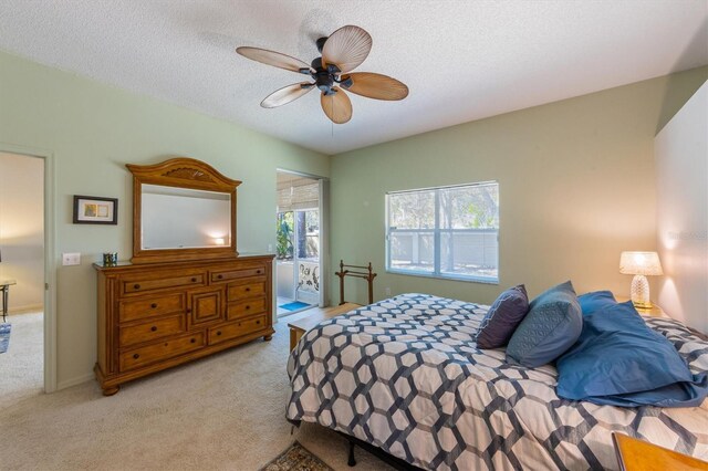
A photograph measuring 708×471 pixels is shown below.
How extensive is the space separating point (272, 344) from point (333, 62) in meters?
3.04

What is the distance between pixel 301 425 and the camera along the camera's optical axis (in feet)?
6.42

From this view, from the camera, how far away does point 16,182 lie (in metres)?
4.57

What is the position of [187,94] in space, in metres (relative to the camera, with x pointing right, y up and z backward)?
(-1.68, 1.42, -2.82)

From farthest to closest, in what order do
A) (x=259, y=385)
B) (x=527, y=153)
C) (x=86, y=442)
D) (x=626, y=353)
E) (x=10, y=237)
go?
1. (x=10, y=237)
2. (x=527, y=153)
3. (x=259, y=385)
4. (x=86, y=442)
5. (x=626, y=353)

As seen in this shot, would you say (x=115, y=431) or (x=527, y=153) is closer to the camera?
(x=115, y=431)

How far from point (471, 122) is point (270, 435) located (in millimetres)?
3817

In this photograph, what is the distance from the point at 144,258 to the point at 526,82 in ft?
13.4

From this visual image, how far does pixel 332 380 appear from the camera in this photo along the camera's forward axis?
1.69 m

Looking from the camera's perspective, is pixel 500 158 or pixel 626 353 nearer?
pixel 626 353

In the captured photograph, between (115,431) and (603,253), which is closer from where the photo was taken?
(115,431)

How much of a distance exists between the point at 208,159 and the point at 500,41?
3.15m

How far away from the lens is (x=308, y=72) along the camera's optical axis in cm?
188

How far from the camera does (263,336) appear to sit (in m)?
3.47

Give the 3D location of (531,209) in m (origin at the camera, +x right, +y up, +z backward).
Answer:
(2.01, 0.29, -3.17)

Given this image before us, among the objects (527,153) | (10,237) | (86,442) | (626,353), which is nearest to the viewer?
(626,353)

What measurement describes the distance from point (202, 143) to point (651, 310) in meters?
4.64

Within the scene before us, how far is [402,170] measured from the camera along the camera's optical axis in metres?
4.17

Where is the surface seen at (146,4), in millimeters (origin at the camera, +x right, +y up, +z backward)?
(-1269, 1411, -1712)

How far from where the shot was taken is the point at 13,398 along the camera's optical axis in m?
2.23

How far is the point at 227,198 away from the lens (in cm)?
351

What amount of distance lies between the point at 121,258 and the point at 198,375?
138 cm

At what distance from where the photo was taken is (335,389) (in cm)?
166
